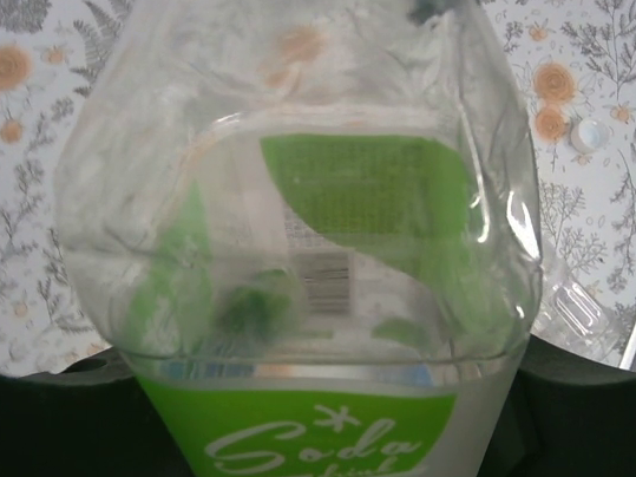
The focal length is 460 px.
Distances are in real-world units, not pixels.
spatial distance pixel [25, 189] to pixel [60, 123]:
61mm.
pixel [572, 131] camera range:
403mm.
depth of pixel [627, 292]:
387mm.
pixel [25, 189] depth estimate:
378mm.
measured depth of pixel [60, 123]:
388mm.
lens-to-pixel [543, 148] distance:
403mm.
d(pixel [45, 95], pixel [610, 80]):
508mm.
